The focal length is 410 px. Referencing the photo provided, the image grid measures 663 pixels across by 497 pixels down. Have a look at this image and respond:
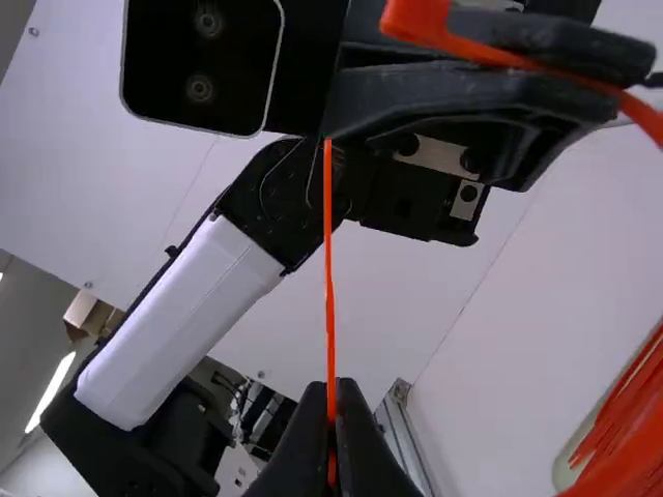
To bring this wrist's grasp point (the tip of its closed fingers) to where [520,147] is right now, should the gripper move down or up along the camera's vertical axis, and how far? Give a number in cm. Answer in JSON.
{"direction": "up", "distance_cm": 6.0}

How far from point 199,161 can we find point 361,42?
72.6 cm

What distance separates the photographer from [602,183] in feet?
2.15

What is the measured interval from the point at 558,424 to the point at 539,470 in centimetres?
6.0

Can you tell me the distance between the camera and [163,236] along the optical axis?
2.608ft

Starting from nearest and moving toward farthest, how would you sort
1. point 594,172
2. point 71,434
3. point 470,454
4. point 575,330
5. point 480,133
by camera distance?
point 480,133 < point 71,434 < point 575,330 < point 470,454 < point 594,172

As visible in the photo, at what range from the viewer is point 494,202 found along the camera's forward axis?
811mm

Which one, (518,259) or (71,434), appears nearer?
(71,434)

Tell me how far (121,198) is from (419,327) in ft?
2.12

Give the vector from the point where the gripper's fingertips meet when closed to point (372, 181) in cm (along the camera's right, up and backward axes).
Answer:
(1.2, 5.9, -4.0)

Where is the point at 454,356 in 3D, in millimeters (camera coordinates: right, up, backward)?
(234, -200, -783)

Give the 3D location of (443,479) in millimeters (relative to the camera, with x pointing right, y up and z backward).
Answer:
(172, -352, -626)

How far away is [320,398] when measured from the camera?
0.268ft

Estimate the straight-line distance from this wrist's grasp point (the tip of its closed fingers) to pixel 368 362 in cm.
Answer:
79.8

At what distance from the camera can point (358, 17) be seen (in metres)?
0.11

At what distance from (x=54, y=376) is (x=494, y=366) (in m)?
4.15

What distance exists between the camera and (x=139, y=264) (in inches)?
31.59

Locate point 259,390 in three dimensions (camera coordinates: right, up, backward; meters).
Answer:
(-0.364, -0.683, -2.012)

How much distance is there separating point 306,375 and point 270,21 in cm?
81.6

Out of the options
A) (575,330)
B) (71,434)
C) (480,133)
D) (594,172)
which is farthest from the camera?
(594,172)

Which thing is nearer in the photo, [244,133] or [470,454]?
[244,133]

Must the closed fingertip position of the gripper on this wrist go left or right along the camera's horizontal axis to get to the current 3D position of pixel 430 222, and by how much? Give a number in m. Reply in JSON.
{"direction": "right", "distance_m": 0.035}

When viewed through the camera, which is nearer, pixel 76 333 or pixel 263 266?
pixel 263 266

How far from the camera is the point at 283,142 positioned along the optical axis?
205 millimetres

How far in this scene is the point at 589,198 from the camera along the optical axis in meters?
0.66

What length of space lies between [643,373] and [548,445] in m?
0.14

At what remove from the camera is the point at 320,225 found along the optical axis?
0.22 metres
